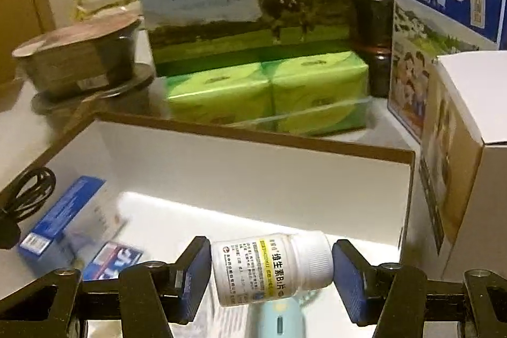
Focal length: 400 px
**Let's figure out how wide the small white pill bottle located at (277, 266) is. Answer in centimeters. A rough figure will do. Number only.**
2

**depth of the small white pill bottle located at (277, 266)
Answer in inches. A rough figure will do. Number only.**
5

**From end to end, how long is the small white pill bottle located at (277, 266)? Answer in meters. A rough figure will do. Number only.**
0.04

